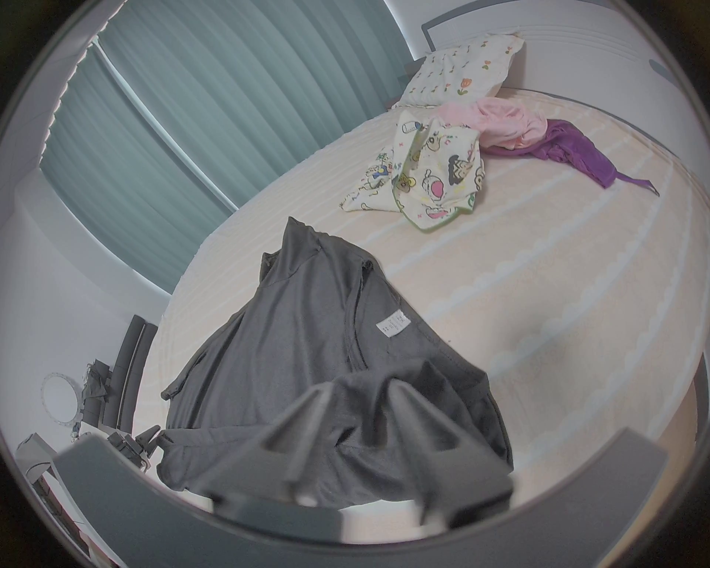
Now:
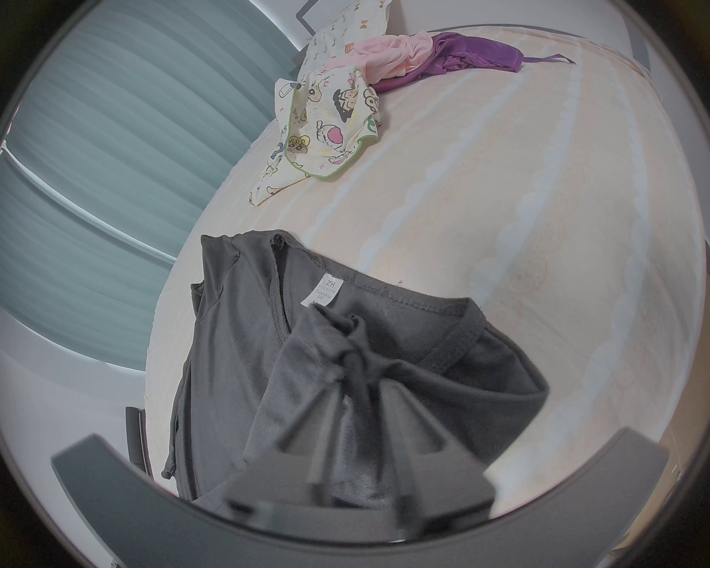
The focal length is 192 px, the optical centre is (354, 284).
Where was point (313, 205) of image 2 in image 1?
[401, 244]
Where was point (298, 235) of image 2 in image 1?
[382, 265]
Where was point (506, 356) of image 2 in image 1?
[492, 415]
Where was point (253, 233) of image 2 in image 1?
[341, 240]
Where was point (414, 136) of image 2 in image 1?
[500, 225]
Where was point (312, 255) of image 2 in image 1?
[391, 289]
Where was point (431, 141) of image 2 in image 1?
[511, 237]
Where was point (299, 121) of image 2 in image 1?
[411, 160]
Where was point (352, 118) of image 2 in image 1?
[458, 186]
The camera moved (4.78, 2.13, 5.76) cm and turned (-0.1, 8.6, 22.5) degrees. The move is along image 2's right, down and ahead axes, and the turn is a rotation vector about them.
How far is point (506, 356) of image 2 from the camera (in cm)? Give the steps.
Same point in image 1: (492, 415)
Lens distortion: too large to triangulate
Depth ~ 7.2 cm
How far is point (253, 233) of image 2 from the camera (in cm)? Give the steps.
Same point in image 1: (341, 240)
Lens distortion: too large to triangulate
Depth ~ 23.4 cm
